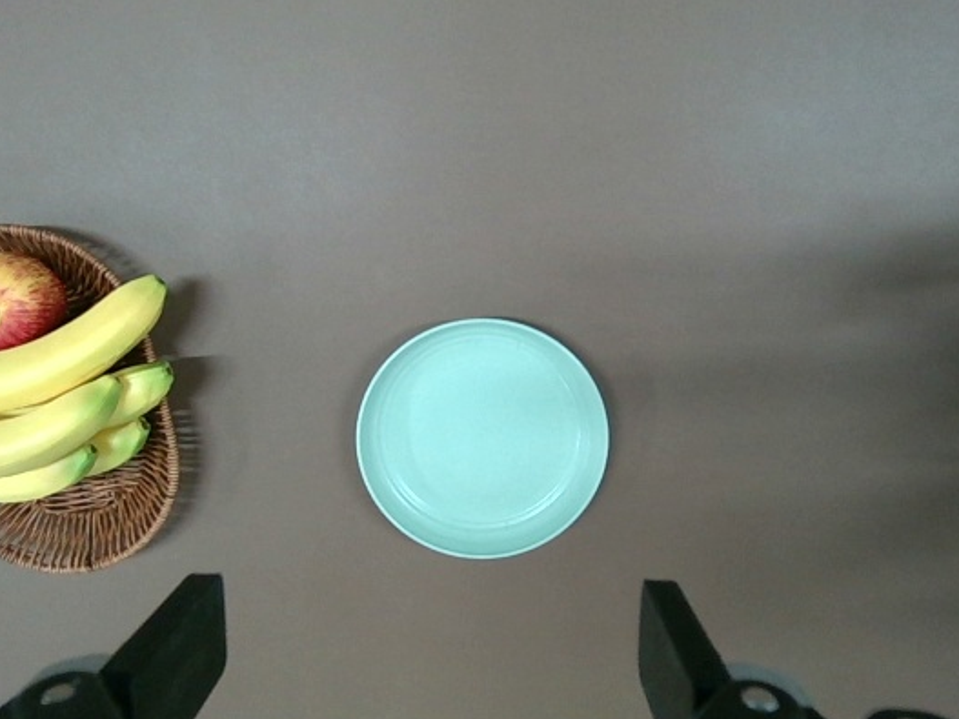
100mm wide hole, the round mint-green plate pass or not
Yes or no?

no

